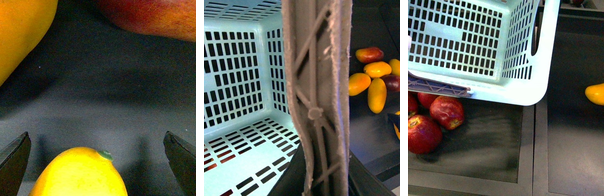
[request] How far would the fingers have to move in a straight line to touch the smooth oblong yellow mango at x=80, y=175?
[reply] ~2.8 cm
